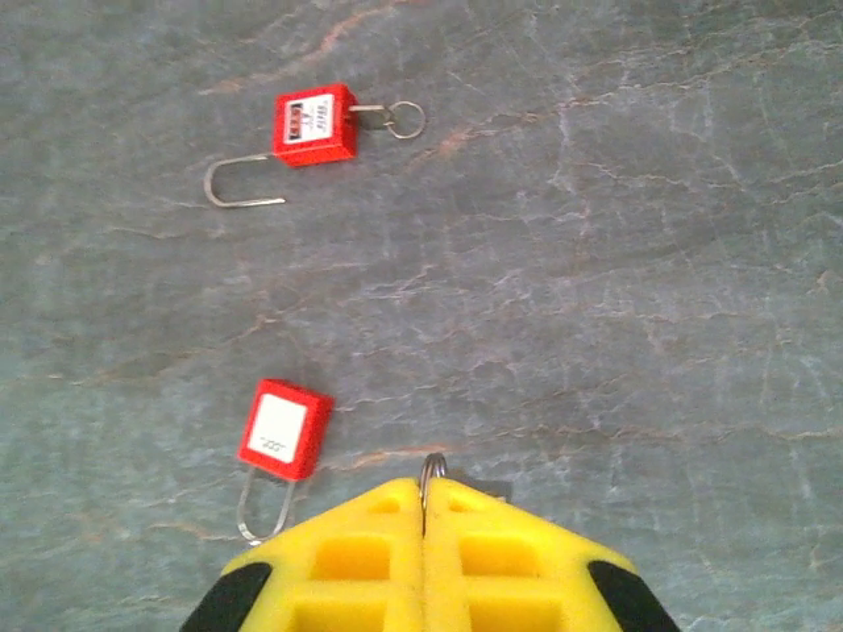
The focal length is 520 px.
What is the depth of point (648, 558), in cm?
23.2
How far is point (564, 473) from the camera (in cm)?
24.8
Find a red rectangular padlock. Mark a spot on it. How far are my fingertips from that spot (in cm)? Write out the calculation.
Where the fingertips would meet: at (428, 505), depth ≈ 9.3 cm
Red rectangular padlock: at (287, 418), depth ≈ 27.2 cm
Ahead = object depth − fingertip depth = 27.2 − 9.3 = 17.9 cm
Right of the fingertips ≈ -7.4 cm
Down from the fingertips ≈ 2.1 cm
Straight-line distance = √(ahead² + right² + down²) = √(17.9² + (-7.4)² + 2.1²) = 19.5 cm
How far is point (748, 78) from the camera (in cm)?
25.0
